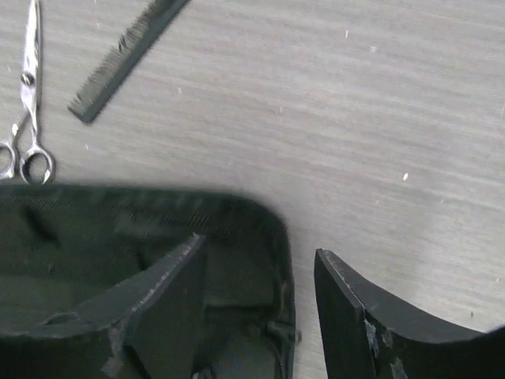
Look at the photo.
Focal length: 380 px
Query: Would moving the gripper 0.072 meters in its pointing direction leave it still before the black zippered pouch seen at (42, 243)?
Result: No.
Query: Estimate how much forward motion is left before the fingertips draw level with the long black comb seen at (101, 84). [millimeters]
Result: Something like 167 millimeters.
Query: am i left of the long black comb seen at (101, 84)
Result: No.
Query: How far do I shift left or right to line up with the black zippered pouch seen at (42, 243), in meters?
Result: Roughly 0.138 meters to the left.
